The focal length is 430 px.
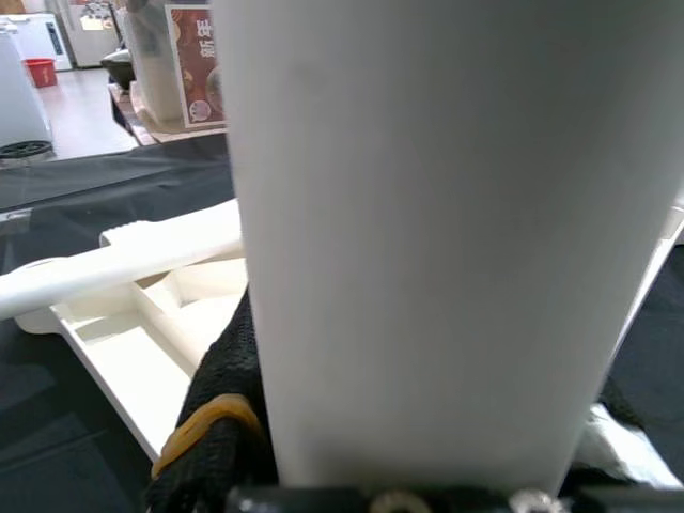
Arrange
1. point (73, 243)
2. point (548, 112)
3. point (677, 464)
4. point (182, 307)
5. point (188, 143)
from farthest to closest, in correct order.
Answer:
point (188, 143), point (73, 243), point (182, 307), point (677, 464), point (548, 112)

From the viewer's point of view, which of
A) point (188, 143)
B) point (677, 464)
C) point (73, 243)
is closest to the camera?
point (677, 464)

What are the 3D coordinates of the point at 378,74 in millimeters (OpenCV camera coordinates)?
(4, -19, 46)

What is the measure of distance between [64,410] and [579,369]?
297 millimetres

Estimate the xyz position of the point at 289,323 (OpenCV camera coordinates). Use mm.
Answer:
(-8, 11, 64)

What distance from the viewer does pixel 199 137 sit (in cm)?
72.0

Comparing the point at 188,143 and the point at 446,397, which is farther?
the point at 188,143

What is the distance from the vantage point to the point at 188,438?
0.216ft

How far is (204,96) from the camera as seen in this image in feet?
2.473

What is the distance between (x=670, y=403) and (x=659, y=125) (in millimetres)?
288

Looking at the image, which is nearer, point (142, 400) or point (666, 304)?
point (142, 400)

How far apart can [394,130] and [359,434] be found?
0.046 meters

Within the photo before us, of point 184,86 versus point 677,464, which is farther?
point 184,86

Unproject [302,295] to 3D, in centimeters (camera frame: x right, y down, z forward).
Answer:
(-0.5, 0.6, 6.0)

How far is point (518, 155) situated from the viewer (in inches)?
1.84

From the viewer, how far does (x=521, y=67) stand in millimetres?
43

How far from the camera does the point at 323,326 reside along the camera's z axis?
61mm

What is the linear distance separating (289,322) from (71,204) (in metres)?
0.555

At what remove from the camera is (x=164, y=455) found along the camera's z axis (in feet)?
0.215

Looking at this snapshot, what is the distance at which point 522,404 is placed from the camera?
0.061 metres

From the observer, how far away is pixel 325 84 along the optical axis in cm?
4.8

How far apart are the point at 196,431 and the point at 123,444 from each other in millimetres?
219

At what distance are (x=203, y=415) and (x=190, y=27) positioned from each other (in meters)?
0.782
